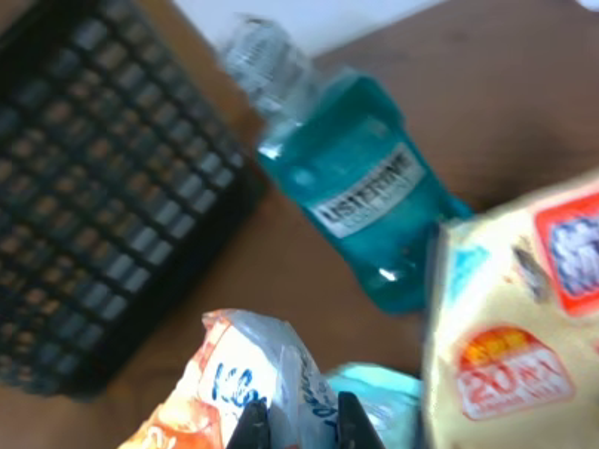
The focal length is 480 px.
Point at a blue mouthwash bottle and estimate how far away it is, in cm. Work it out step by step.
Position in the image: (344, 163)
Edge pixels: (300, 205), (402, 120)
Size in pixels = sqrt((402 - 300)**2 + (205 - 120)**2) = 133 px
Physical size ~ 6.5 cm
Distance = focal length * physical size / size in pixels = 480 * 6.5 / 133 = 23.5 cm
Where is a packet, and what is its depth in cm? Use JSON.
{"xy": [598, 354], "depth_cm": 16.5}
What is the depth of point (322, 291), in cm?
35.5
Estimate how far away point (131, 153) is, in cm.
45.6
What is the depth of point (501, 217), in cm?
19.2
